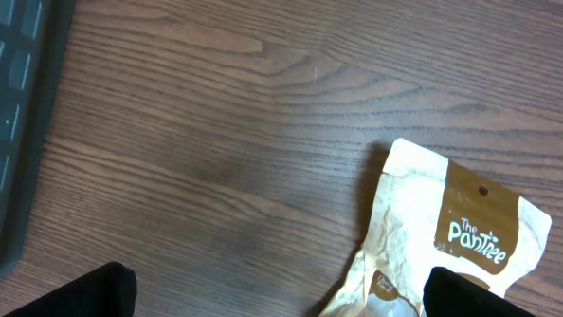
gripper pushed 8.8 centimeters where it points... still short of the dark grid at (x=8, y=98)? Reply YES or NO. YES
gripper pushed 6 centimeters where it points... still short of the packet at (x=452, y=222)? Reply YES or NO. YES
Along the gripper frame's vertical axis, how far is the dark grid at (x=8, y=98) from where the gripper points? up 2.7 centimeters
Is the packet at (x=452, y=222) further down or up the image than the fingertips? up
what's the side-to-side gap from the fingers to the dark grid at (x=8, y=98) left 17.7 centimeters
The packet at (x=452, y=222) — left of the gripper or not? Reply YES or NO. NO
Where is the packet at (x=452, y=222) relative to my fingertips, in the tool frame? right 11.9 centimeters; down 4.8 centimeters; forward 9.8 centimeters
